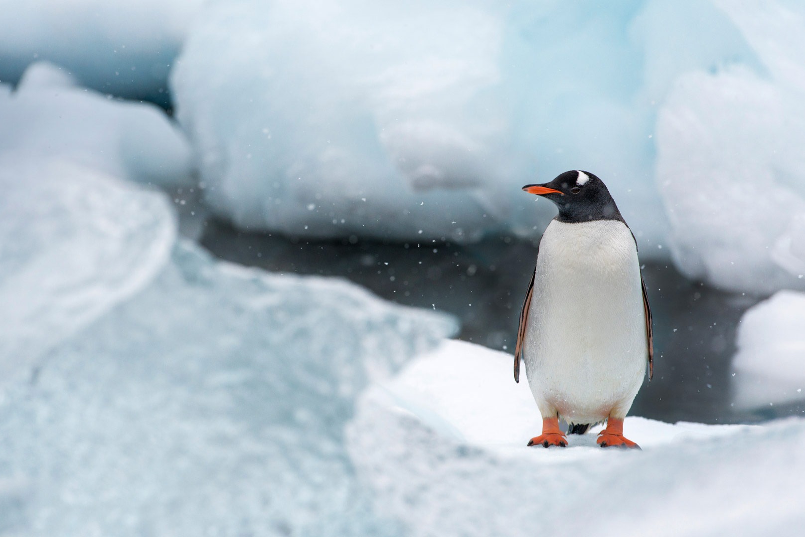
**Question:** How far away from the viewer does the gentoo penguin located at (585,315) sit?
**Answer:** 1.66 m

**Question:** is the camera less than 1.4 m away from the surface at (787,8)
Return a boolean.
**Answer:** False

**Question:** Estimate how far the gentoo penguin located at (585,315) lies from the surface at (606,384) in the physical scene.
**Answer:** 0.19 m

